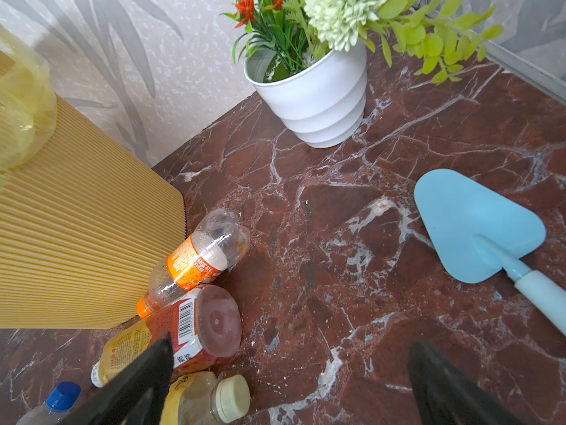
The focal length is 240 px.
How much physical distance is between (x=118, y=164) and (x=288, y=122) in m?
0.22

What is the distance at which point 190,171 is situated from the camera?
17.68 inches

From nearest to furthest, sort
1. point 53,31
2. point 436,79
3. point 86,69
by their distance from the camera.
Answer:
point 436,79 < point 53,31 < point 86,69

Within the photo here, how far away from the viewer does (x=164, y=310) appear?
0.24 m

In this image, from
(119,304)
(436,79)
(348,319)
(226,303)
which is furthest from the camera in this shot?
(119,304)

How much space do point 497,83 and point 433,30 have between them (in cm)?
13.7

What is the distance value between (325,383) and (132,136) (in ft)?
1.75

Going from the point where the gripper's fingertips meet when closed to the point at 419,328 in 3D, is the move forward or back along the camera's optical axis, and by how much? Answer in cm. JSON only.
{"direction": "forward", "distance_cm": 9.6}

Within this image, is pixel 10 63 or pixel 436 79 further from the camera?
pixel 10 63

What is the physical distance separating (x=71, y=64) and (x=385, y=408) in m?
0.60

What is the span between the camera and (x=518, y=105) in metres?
0.23

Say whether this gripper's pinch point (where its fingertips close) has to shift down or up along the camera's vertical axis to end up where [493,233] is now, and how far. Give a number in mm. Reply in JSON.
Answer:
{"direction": "up", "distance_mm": 35}

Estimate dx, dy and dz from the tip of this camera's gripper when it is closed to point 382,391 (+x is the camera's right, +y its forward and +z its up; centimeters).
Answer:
(7.7, 9.0, -8.0)

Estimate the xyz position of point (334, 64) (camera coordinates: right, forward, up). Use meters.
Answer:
(0.045, 0.212, 0.123)

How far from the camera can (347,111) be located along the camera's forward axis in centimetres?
26.3

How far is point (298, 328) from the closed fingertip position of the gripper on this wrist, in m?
0.15

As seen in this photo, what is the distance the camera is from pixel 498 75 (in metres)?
0.25

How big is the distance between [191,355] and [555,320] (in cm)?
26.6

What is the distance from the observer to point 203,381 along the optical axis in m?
0.23

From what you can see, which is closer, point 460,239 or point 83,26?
point 460,239

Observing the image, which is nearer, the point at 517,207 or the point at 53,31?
the point at 517,207

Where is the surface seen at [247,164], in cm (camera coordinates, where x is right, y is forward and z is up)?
(-5.7, 38.1, 7.1)

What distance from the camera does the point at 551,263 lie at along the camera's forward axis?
169 millimetres

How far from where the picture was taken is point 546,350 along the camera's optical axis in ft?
0.50

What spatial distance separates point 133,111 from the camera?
18.28 inches

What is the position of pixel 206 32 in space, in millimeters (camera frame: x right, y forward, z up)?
(-127, 401, 280)

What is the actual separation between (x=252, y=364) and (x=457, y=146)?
291mm
